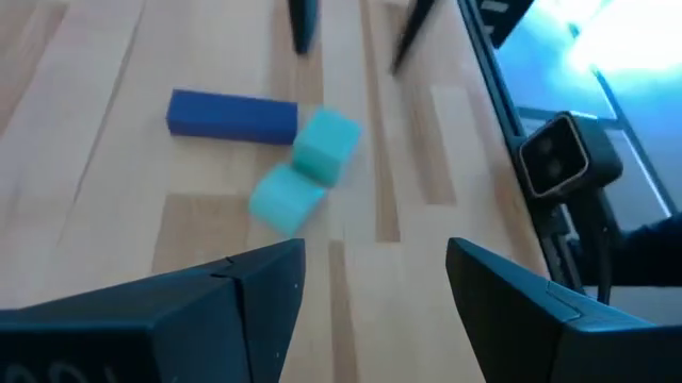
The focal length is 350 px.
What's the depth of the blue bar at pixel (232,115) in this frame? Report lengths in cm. Around 21.5 centimetres.
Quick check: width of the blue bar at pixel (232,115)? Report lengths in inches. 1.1 inches wide.
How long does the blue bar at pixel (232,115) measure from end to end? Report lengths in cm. It measures roughly 7.7 centimetres.
